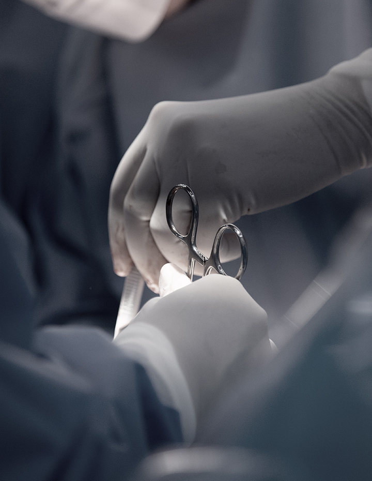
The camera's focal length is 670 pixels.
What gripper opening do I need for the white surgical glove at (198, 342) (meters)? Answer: 0.088 m.
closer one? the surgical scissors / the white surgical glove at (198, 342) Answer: The white surgical glove.
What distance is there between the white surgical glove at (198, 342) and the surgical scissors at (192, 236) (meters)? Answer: 0.161 m.
